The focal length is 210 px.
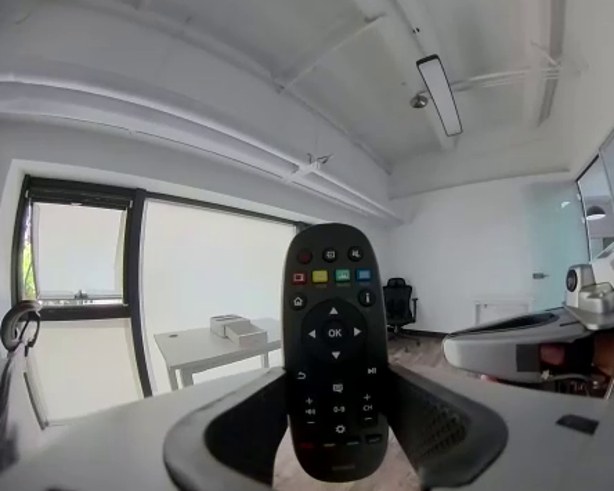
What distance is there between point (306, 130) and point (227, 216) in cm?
126.1

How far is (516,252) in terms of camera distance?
209.3 centimetres

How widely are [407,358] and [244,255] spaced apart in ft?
7.63

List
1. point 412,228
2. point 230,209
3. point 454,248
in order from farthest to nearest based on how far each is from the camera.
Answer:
point 412,228
point 454,248
point 230,209

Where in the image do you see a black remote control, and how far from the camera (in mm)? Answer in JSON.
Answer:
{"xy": [332, 347], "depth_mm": 85}

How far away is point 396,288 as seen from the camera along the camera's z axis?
3.13 m

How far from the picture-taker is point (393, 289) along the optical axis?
3.15m

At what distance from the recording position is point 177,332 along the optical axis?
3.946ft

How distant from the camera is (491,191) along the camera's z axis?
7.991ft

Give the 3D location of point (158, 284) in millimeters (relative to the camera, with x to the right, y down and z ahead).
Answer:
(-1174, 279, 1471)

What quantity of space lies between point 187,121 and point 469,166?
3711 mm

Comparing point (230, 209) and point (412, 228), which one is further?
point (412, 228)

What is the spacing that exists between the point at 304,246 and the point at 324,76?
271.7cm

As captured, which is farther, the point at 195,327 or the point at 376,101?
the point at 376,101

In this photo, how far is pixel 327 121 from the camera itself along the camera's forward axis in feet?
8.28

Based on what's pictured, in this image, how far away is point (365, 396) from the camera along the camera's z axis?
0.08m

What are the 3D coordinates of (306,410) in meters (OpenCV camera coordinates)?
(-0.002, 0.075, 0.078)

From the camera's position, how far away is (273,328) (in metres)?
1.38

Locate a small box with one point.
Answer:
(237, 328)
